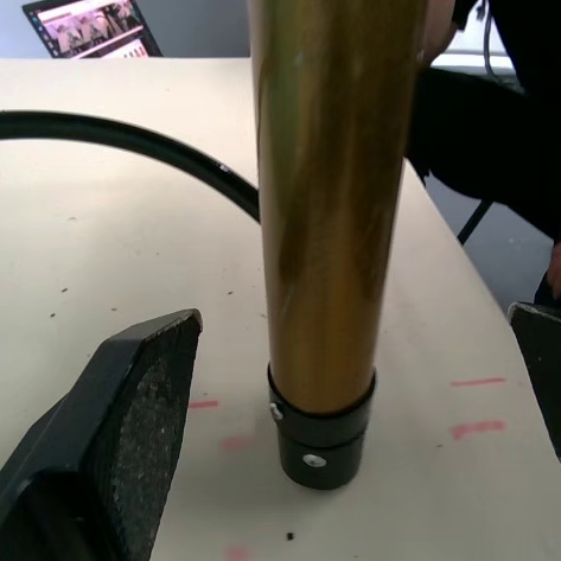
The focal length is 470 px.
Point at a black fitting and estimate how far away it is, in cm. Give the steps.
Location: (320, 445)
Edges: (278, 427), (364, 432)
Apparent size = sqrt((364 - 278)^2 + (432 - 427)^2) = 86 px
Physical size: about 2.4 cm
Depth = focal length * physical size / apparent size = 470 * 2.4 / 86 = 13.1 cm
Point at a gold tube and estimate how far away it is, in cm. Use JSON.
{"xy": [333, 53], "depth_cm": 6.9}
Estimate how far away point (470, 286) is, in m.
0.236
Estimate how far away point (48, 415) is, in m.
0.064
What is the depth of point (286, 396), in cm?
11.8
